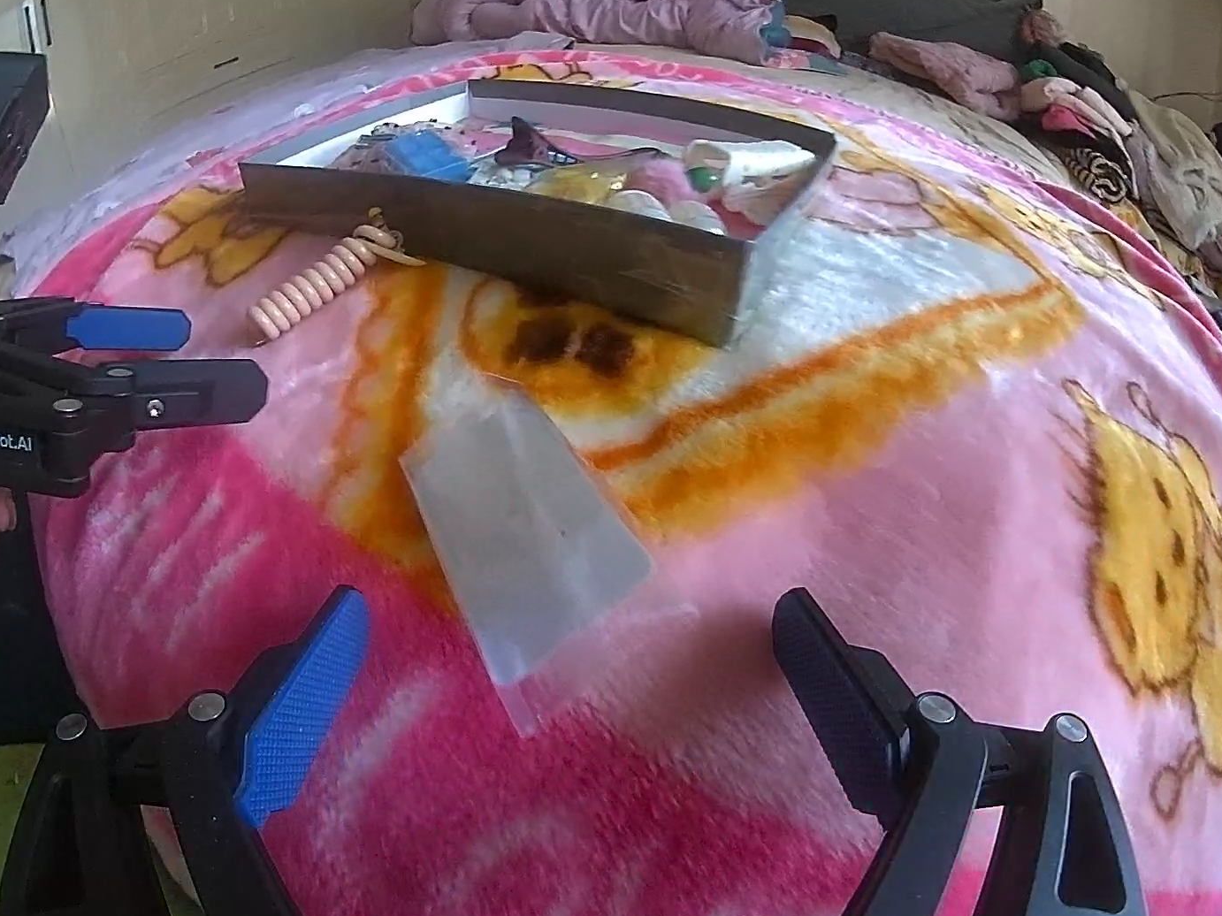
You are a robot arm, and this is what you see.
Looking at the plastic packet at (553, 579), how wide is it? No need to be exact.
Roughly 4 centimetres.

